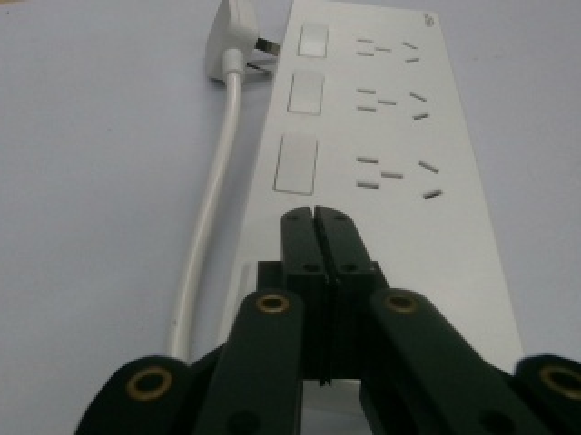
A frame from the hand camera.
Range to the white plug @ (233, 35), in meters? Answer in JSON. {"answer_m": 0.192}
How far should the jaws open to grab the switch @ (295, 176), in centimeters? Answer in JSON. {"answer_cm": 1.4}
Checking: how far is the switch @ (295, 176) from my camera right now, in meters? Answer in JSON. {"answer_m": 0.143}
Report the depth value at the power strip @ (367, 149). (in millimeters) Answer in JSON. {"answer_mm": 154}
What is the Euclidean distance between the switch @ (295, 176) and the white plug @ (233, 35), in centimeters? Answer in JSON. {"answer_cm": 9.3}
